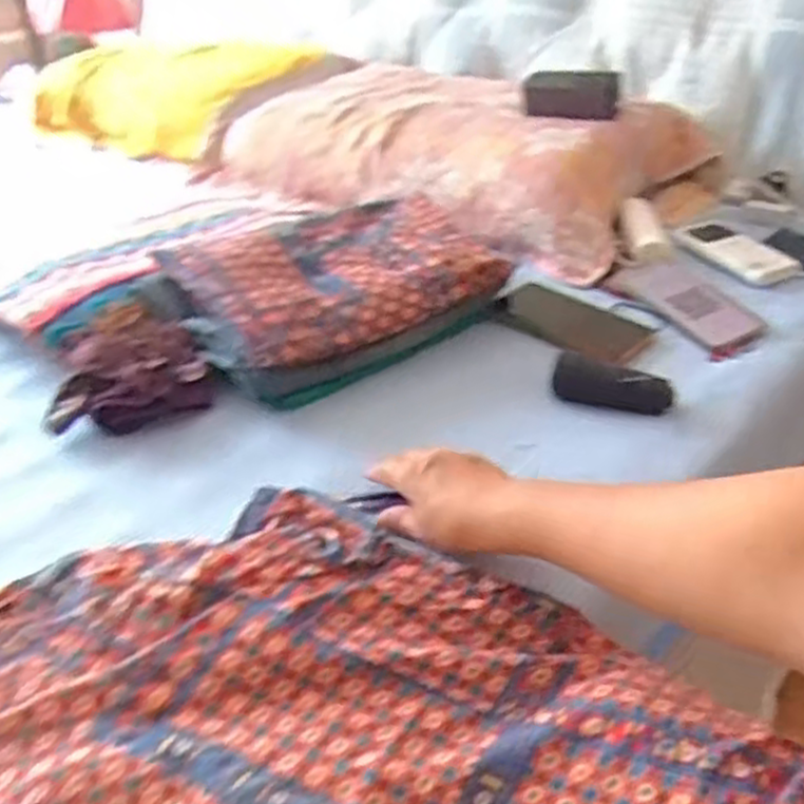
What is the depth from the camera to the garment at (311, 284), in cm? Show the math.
Edge pixels: (199, 315), (494, 250)
Physical span across the line of sight ≈ 30.4 cm
Apparent span = √((494 − 199)² + (315 − 250)²) = 302 px
Focal length ≈ 810 px
Depth = focal length × physical span / apparent span = 810 × 30.4 / 302 = 81.5 cm
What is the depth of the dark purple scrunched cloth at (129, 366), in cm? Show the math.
Edge pixels: (58, 388), (217, 387)
Physical span across the line of sight ≈ 14.5 cm
Apparent span = √((217 − 58)² + (388 − 387)²) = 159 px
Depth = focal length × physical span / apparent span = 810 × 14.5 / 159 = 73.9 cm
